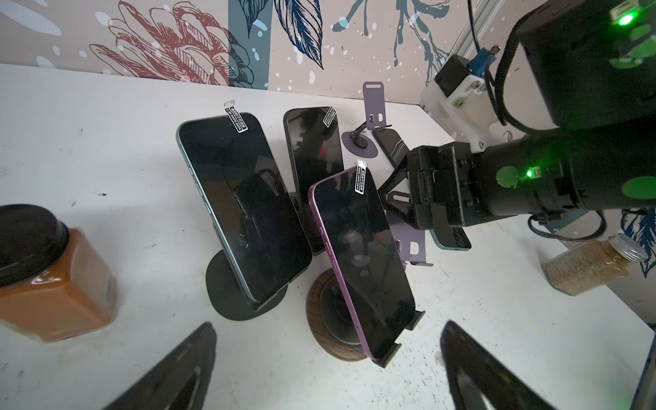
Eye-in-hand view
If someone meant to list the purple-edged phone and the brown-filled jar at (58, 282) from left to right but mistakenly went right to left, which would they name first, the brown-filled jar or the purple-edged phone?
The purple-edged phone.
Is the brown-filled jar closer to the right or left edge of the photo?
Left.
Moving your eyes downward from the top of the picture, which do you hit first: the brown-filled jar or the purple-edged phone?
The purple-edged phone.
